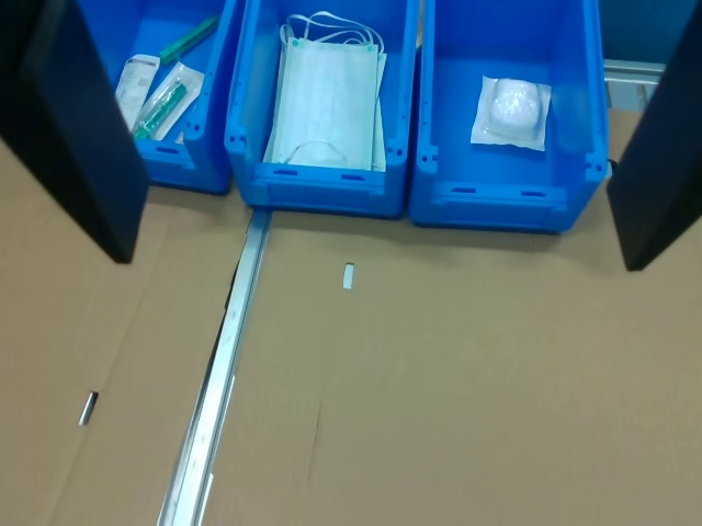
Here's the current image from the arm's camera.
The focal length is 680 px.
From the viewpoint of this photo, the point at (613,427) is 53.0 centimeters away.
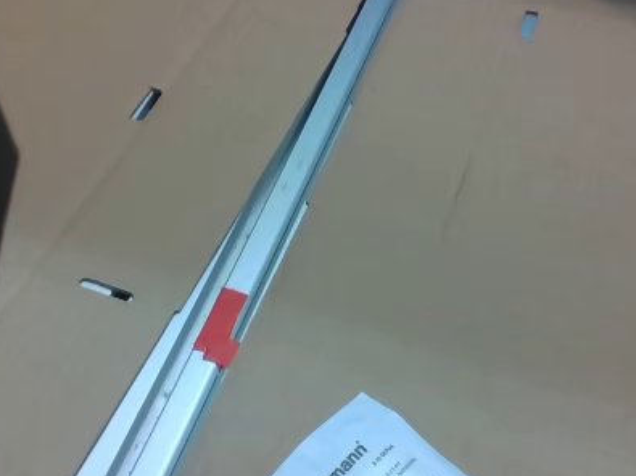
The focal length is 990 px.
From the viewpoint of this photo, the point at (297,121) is 55.5 centimeters away.
